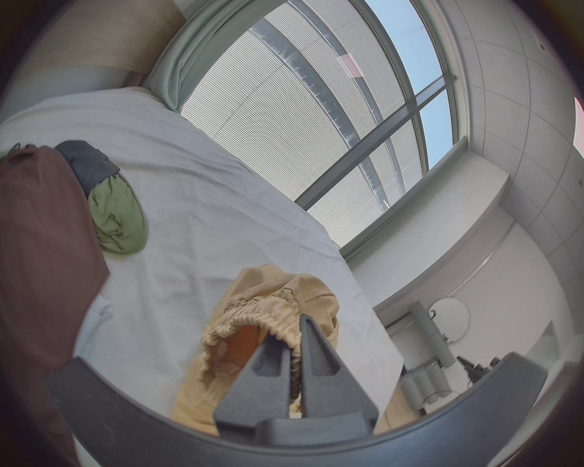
**Question:** Please report the distance between the lens and the surface at <251, 258>.
**Answer:** 41cm

**Question:** is the surface at <400, 241> further away than 100cm from cam
Answer yes or no.
**Answer:** yes

**Question:** From the camera's point of view, how much farther is the surface at <332, 178> than the surface at <179, 264>?
**Answer:** 116cm

**Question:** camera to the surface at <199, 183> distance pls
**Answer:** 44cm

**Question:** Would you say the surface at <407, 198> sits under 130cm away from the camera? Answer yes or no.
**Answer:** no

**Question:** What's the camera's distance to the surface at <397, 216>?
**Answer:** 187cm

